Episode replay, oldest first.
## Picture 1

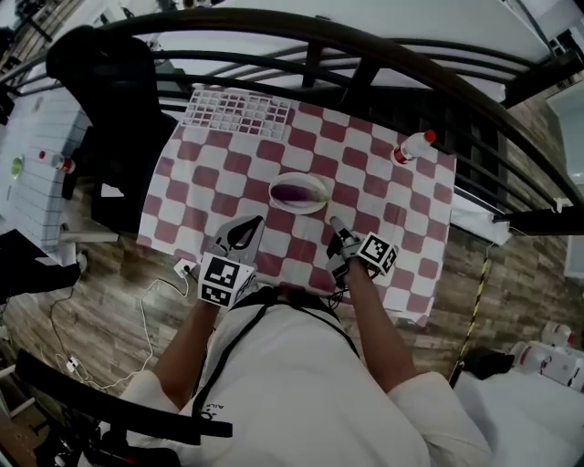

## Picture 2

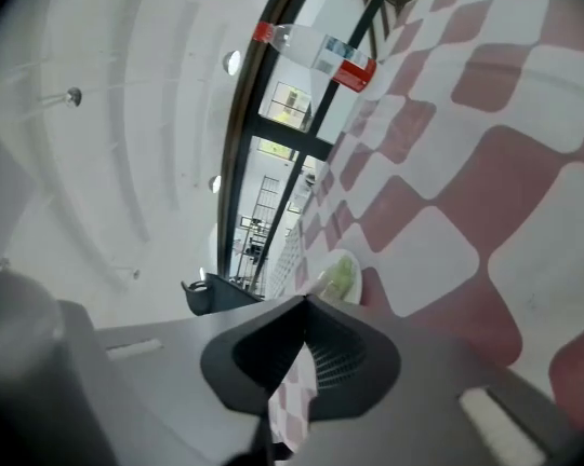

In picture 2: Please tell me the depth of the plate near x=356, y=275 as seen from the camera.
20.2 cm

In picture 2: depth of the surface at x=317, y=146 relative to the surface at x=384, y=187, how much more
28.3 cm

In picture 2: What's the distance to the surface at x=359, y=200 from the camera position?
23.6 cm

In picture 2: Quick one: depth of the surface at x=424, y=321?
10.3 cm

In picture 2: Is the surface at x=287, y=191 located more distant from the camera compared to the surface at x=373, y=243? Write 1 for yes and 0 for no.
1

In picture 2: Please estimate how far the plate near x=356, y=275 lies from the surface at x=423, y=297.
9.5 cm

